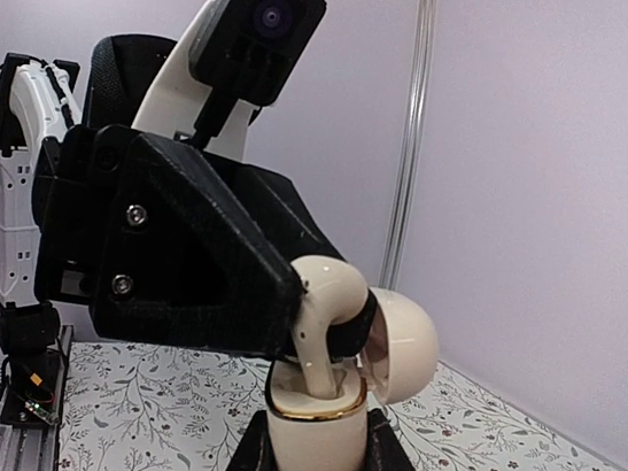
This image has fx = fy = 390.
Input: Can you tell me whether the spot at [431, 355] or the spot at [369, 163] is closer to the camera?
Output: the spot at [431, 355]
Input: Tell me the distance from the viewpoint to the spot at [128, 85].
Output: 17.5cm
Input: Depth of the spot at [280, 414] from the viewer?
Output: 7.1cm
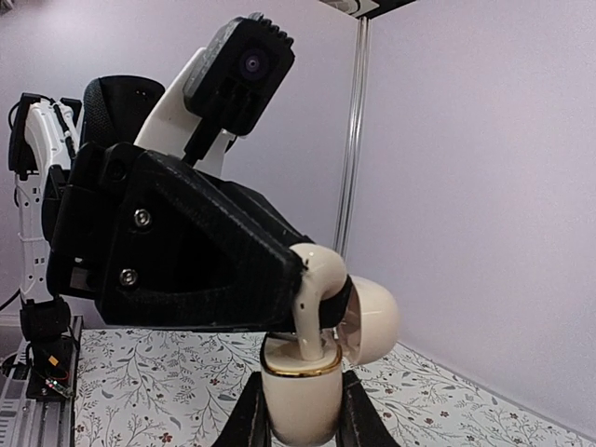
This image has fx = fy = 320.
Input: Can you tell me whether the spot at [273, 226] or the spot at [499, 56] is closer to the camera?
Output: the spot at [273, 226]
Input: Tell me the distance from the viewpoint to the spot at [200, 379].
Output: 50.3cm
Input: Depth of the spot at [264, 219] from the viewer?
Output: 10.6cm
